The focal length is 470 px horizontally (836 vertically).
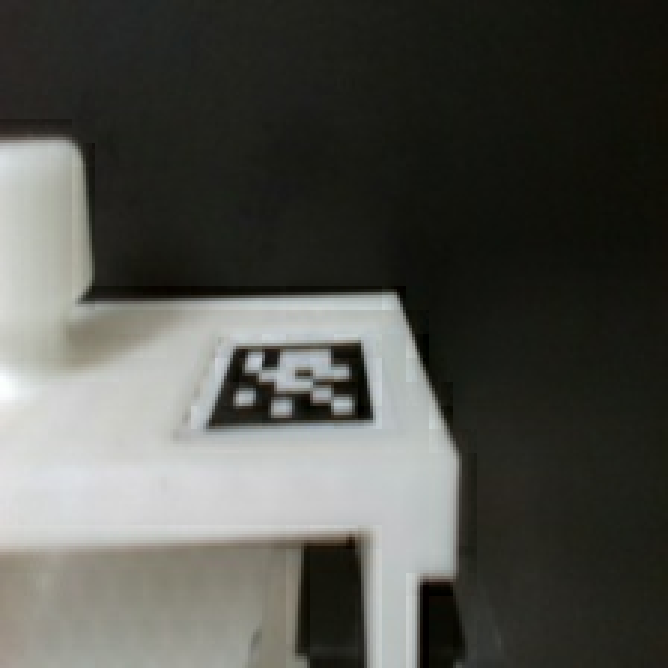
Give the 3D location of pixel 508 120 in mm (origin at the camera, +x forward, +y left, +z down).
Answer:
(98, -35, -24)

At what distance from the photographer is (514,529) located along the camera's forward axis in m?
0.113

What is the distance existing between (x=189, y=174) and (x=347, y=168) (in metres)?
0.033

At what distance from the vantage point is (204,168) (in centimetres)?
9.9

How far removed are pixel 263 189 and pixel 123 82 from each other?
0.030 m

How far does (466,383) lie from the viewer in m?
0.107

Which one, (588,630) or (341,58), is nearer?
(341,58)

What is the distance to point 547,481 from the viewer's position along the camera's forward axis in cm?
11.1

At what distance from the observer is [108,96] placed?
9.6 cm

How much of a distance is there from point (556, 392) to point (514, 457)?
0.041ft

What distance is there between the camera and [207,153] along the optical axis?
0.098 metres

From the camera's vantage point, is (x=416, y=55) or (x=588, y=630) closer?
(x=416, y=55)

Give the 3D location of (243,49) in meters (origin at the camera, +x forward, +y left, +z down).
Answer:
(0.095, 0.019, -0.032)

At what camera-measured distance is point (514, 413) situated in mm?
108

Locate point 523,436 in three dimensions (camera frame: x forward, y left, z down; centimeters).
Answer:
(10.9, -4.3, 1.4)

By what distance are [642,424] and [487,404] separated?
36 mm

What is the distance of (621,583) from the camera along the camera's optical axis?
0.116 meters

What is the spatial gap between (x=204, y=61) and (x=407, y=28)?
0.041 m

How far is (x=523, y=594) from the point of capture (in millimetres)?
116
